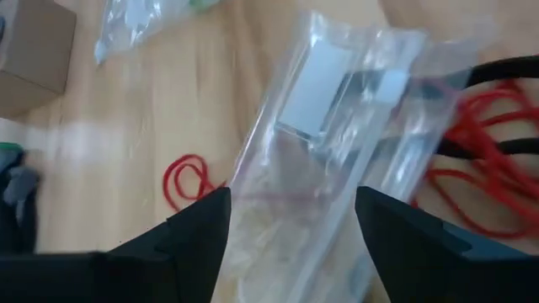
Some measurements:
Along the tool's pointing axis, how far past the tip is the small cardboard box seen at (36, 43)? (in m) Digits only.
0.20

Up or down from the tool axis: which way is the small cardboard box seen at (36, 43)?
up

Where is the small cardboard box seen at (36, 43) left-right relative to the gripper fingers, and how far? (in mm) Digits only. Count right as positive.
-247

